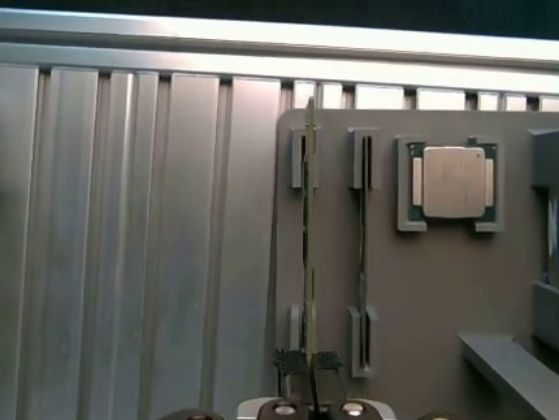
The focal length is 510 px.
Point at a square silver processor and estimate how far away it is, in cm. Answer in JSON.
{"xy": [454, 181], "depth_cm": 30.8}
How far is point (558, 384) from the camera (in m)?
0.247
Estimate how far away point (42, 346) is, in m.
0.329
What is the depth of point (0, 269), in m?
0.330
